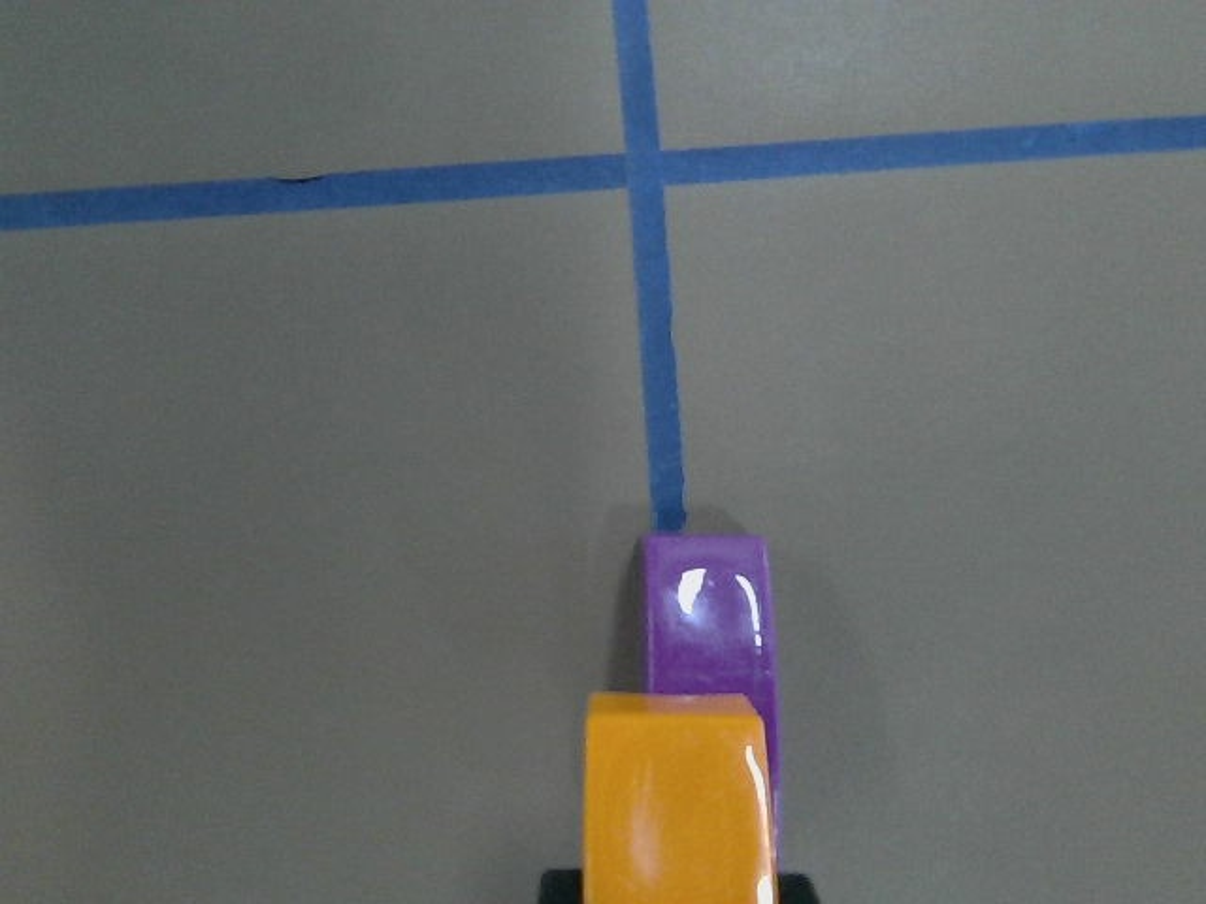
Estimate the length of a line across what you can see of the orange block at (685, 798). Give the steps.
True span ~ 3.1 cm
Endpoints: (585, 798), (769, 798)
Span in pixels = 769 - 585 = 184 px
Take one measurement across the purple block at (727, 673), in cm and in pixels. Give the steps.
True span ~ 3.0 cm
Endpoints: (646, 675), (773, 672)
Span in pixels = sqrt((773 - 646)**2 + (675 - 672)**2) = 127 px
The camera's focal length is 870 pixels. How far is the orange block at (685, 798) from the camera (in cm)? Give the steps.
Depth = focal length * true span / span in pixels = 870 * 3.1 / 184 = 14.7 cm
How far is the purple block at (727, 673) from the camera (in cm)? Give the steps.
Depth = focal length * true span / span in pixels = 870 * 3.0 / 127 = 20.6 cm
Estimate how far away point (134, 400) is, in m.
0.235
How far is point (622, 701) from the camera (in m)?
0.162
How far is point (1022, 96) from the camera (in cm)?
24.6
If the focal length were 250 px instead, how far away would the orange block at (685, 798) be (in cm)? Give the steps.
Depth = focal length * true span / span in pixels = 250 * 3.1 / 184 = 4.2 cm
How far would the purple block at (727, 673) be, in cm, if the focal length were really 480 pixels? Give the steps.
Depth = focal length * true span / span in pixels = 480 * 3.0 / 127 = 11.3 cm
